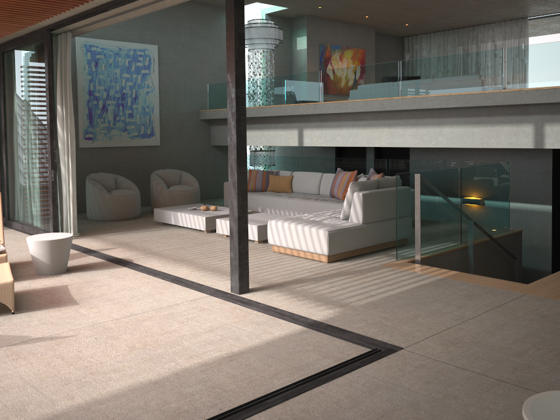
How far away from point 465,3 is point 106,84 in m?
8.03

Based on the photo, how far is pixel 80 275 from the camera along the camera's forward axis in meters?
6.14

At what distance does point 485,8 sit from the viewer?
519 inches

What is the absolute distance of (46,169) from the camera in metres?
8.06

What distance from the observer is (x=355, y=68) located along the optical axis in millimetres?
9429

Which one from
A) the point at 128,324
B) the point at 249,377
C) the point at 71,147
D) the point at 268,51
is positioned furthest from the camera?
the point at 268,51

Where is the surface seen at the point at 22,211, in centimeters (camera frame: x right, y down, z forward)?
(-396, 3, 889)

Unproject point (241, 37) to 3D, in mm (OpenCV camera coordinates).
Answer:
(-343, -1532, 5022)

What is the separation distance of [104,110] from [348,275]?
692 centimetres

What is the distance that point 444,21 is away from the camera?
14.8 meters

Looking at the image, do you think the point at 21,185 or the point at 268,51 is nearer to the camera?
the point at 21,185

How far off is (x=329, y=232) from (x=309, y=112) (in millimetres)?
4137

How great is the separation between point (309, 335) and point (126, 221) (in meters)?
6.16

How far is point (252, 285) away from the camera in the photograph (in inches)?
220

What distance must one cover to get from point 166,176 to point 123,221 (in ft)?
5.00

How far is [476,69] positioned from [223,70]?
642 centimetres

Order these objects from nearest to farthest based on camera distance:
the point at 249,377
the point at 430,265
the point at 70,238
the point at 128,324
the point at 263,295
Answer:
the point at 249,377 < the point at 128,324 < the point at 263,295 < the point at 70,238 < the point at 430,265

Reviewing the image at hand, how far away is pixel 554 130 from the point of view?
7312 mm

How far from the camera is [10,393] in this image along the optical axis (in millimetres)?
3403

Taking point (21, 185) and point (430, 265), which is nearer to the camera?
point (430, 265)

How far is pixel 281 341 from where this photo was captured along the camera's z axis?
416 cm

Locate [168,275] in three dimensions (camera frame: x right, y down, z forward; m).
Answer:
(-1.14, 0.67, 6.00)
